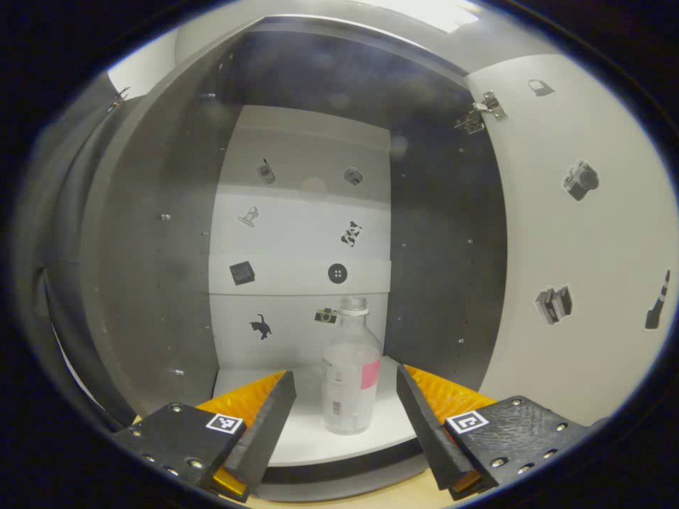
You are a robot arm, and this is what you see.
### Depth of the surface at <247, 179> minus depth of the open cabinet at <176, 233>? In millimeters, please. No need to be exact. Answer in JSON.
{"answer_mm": 200}

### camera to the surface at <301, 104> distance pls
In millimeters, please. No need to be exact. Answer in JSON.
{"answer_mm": 400}

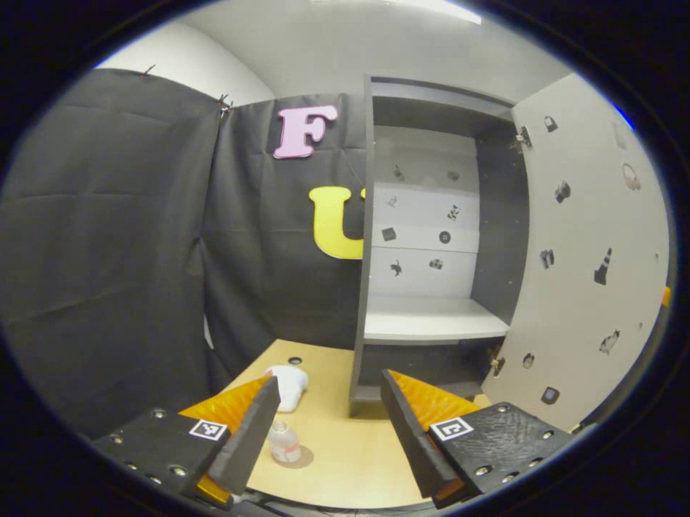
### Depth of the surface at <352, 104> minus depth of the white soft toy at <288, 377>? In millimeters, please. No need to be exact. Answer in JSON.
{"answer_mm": 276}

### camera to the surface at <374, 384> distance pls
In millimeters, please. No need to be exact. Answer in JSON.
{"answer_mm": 538}

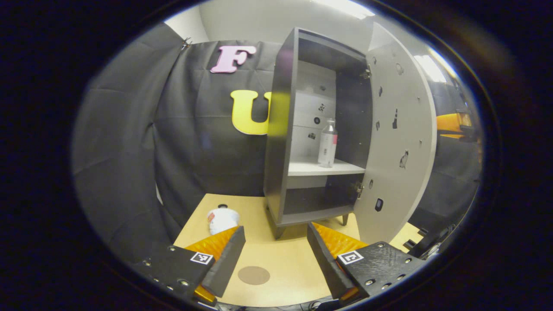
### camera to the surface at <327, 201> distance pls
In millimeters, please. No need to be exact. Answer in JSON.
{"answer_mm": 630}

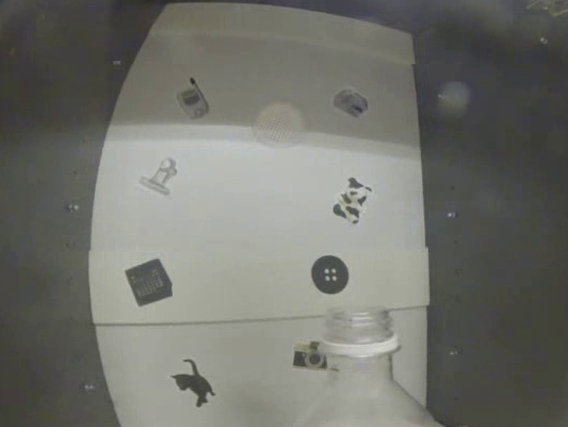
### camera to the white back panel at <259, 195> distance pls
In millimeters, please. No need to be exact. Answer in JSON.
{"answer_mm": 351}

